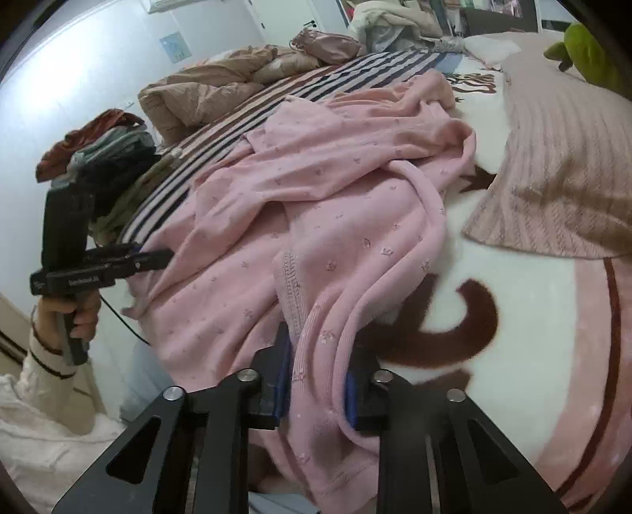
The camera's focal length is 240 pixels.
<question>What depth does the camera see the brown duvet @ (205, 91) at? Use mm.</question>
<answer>640 mm.</answer>
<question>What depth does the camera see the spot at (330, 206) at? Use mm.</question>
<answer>164 mm.</answer>
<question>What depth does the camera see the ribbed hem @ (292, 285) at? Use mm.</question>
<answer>122 mm.</answer>
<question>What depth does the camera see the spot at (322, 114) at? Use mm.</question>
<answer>259 mm.</answer>
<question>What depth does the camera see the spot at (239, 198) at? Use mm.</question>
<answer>182 mm.</answer>
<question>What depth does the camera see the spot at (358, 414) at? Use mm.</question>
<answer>64 mm.</answer>
